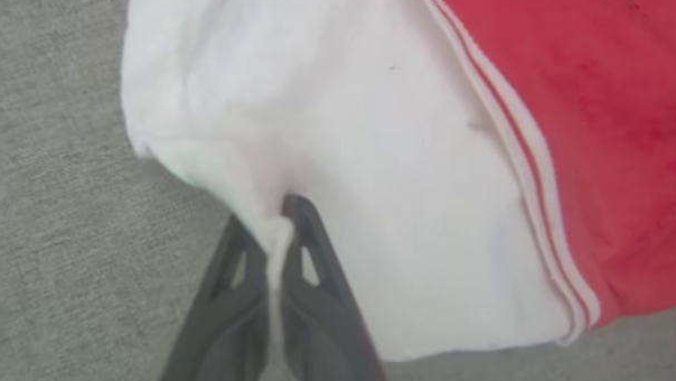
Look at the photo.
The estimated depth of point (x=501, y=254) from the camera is 15.1 cm.
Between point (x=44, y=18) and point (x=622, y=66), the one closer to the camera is point (x=44, y=18).
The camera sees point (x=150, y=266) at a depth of 13.9 cm.
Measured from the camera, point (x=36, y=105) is 14.1 cm away.
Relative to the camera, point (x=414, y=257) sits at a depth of 14.8 cm.
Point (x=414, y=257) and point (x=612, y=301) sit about 6.0 cm from each other.
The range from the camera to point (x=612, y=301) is 15.9 cm.
